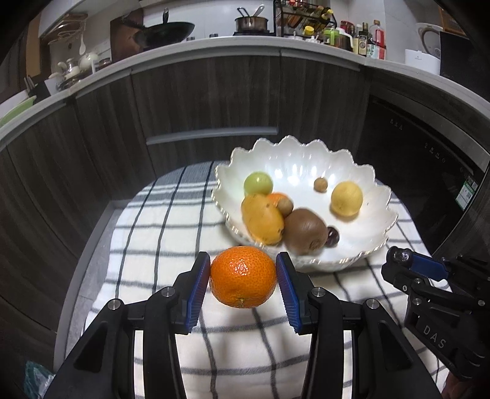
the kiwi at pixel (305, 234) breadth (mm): 56
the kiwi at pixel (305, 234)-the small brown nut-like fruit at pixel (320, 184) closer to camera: kiwi
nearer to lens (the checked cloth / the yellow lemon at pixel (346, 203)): checked cloth
